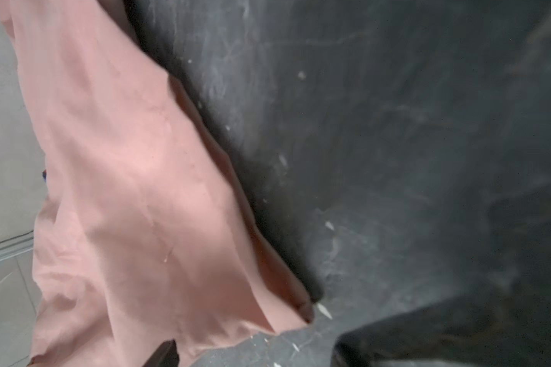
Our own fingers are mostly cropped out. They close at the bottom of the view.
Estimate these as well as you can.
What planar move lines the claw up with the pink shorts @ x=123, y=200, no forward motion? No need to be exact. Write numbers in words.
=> left by eight centimetres, up by two centimetres
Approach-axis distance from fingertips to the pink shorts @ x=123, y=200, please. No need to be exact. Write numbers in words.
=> eight centimetres
